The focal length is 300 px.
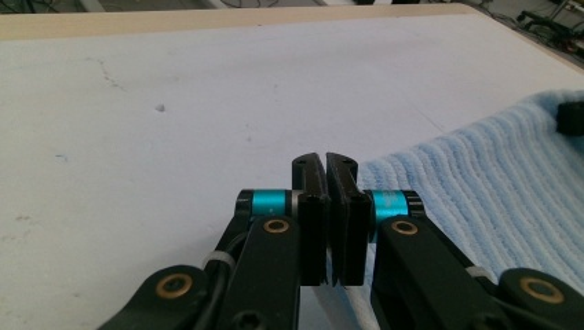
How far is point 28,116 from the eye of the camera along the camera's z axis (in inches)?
6.35

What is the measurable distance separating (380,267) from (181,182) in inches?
4.56

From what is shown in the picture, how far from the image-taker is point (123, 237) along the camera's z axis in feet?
0.428

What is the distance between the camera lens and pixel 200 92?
20.5 centimetres

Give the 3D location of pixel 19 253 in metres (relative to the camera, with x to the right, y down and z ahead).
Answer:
(-0.108, 0.035, 0.118)

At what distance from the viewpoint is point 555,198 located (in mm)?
184

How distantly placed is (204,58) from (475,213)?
21.5 centimetres

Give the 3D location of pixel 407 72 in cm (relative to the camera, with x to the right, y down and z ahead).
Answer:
(11.2, -9.1, 29.2)

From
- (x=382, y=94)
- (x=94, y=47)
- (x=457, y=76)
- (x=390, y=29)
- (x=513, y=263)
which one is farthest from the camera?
(x=390, y=29)

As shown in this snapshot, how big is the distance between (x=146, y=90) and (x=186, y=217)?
10.1 centimetres

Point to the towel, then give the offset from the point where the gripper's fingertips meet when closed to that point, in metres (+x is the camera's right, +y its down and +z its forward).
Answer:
(482, 186), offset (0.108, 0.006, 0.070)

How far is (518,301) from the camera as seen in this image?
52 millimetres

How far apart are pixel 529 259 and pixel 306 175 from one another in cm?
14.9

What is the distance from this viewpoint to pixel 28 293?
11.0 centimetres

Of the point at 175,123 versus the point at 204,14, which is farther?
the point at 204,14

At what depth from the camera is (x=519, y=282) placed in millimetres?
54

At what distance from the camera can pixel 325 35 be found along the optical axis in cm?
30.6

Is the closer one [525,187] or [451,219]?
[451,219]
